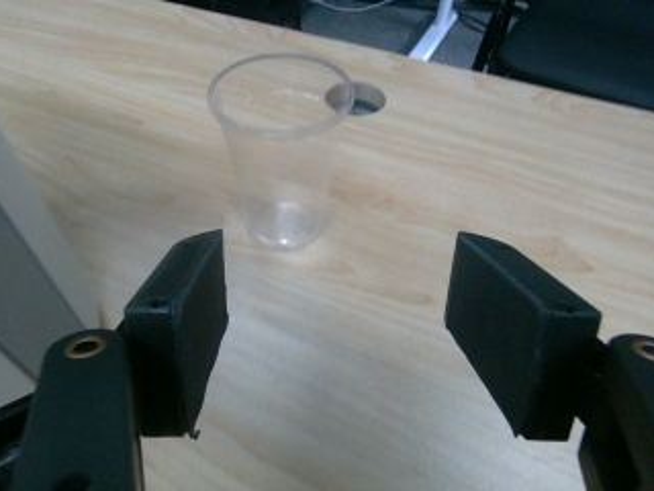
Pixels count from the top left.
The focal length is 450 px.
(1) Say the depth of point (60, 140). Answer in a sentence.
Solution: Looking through the camera, point (60, 140) is about 32.6 cm away.
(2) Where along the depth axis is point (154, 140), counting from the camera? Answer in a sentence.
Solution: Judging by eye, point (154, 140) is 33.0 cm from the camera.
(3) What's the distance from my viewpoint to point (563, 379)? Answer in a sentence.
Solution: The distance from the camera to point (563, 379) is 7.5 cm.
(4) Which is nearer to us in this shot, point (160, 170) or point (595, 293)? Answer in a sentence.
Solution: Out of point (160, 170) and point (595, 293), closest to the camera is point (595, 293).
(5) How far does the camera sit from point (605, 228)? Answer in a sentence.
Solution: Point (605, 228) sits 29.4 cm from the camera.
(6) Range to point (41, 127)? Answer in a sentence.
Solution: Judging by eye, point (41, 127) is 33.4 cm from the camera.
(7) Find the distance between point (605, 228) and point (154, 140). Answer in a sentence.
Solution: Point (154, 140) lies at a distance from point (605, 228) of about 31.8 cm.
